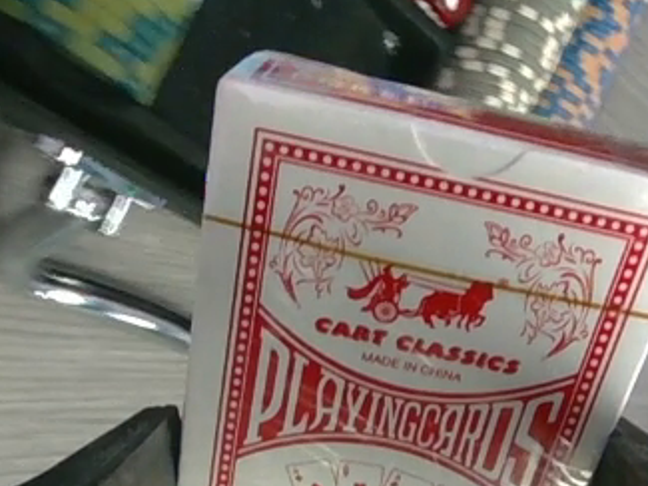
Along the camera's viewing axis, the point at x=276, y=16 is twenty-five centimetres out.
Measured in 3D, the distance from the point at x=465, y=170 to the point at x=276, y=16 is sixteen centimetres.
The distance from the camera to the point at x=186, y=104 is twenty-four centimetres.
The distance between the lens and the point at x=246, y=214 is eleven centimetres.
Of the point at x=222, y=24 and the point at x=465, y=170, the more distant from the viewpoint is the point at x=222, y=24.
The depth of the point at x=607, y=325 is eleven centimetres.
